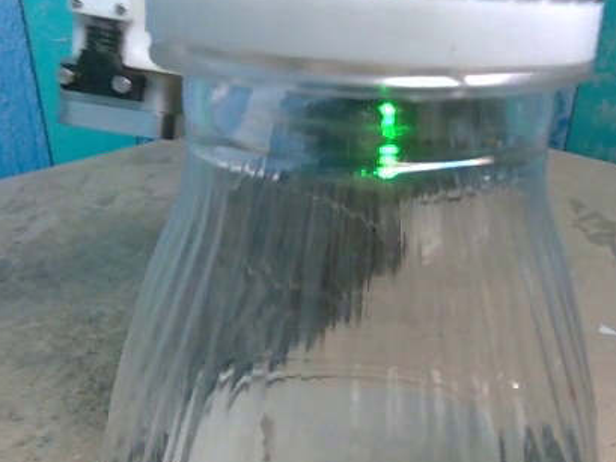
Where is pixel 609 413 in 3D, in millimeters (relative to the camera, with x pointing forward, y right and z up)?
(271, 145, -88)

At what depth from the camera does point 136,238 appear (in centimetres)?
42.3

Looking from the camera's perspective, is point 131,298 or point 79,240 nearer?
point 131,298

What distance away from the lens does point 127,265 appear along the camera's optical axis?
15.24 inches

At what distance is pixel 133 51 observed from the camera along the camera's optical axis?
0.20 metres

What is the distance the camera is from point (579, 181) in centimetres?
56.9

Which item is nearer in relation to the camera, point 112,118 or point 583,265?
point 112,118

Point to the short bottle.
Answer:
[354, 390]

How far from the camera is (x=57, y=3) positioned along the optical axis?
53.1 cm

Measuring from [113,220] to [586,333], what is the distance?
0.34m

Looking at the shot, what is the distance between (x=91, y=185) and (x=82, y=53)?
1.082 feet

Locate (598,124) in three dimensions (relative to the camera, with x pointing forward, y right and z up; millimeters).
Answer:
(680, 344, 126)

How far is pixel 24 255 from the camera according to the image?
395mm

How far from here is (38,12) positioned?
1.705 ft

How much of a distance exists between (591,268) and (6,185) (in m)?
0.46

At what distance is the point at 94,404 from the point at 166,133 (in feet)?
0.46

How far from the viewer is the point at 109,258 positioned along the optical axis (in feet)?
1.30
